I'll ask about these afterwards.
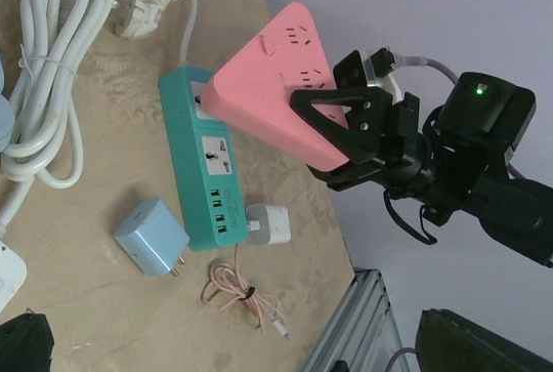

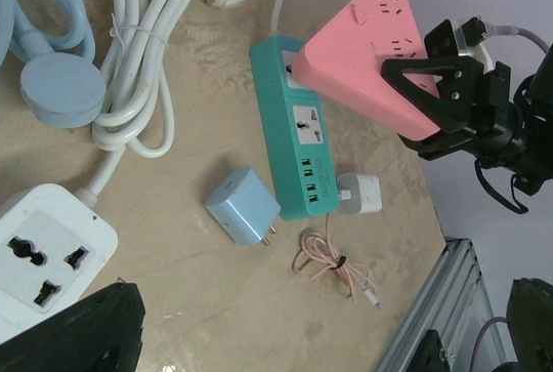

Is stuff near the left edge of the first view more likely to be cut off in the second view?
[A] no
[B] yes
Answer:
A
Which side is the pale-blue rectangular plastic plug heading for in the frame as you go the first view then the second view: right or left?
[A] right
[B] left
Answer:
A
